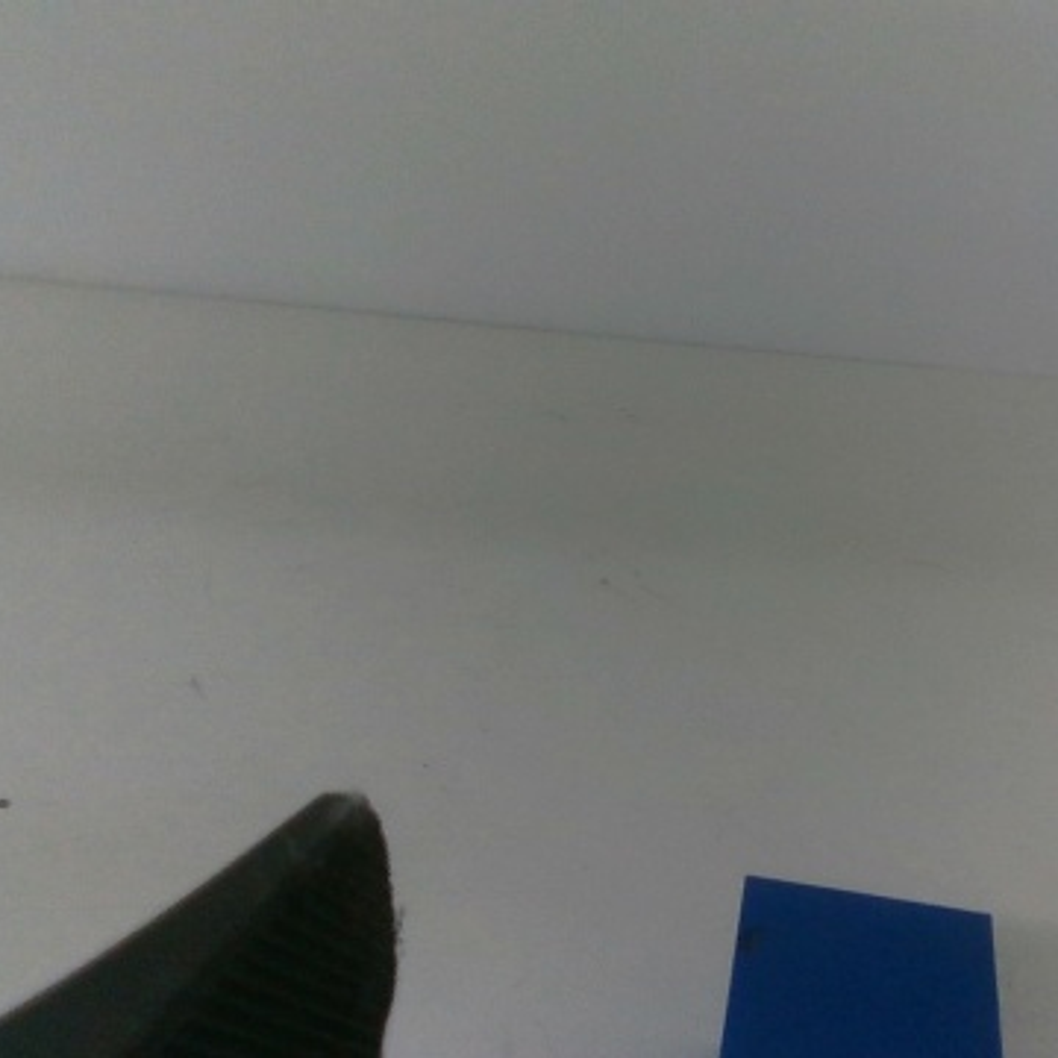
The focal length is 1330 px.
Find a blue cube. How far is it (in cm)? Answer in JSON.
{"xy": [862, 965], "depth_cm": 25.3}
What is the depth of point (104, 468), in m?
0.476
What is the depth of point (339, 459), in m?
0.502
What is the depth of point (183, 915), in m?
0.091
